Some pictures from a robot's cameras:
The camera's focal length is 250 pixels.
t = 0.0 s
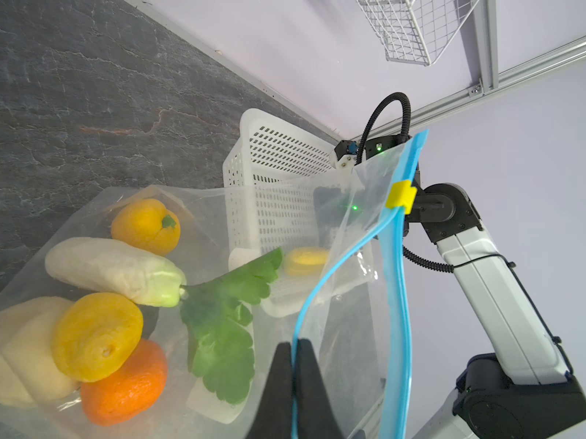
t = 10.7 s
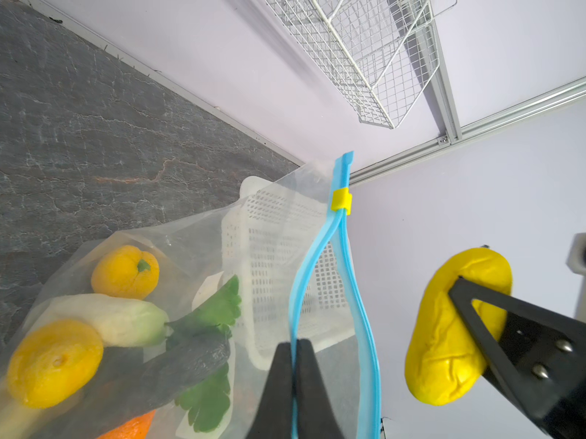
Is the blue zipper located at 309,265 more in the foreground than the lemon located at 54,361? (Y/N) Y.
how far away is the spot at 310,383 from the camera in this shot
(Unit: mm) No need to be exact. 73mm.
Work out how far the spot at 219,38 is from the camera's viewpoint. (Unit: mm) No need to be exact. 407mm.
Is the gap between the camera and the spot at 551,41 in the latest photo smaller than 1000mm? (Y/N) Y.
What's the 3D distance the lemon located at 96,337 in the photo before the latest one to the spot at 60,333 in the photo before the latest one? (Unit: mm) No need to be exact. 26mm.
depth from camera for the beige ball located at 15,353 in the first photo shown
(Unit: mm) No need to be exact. 161mm.
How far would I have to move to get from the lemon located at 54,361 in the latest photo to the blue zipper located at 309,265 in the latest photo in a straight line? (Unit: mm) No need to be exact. 204mm.
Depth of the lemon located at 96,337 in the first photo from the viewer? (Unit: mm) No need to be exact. 161mm.
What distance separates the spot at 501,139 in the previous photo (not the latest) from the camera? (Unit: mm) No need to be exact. 643mm.
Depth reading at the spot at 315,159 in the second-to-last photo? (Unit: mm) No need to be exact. 484mm.
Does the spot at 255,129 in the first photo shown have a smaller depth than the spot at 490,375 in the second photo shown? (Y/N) N.
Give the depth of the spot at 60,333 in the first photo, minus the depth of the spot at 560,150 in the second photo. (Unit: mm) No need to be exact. -456mm.
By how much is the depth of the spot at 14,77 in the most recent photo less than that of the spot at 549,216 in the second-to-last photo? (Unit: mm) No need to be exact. 313mm.
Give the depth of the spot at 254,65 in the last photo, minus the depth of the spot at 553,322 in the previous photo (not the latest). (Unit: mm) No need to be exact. -111mm.
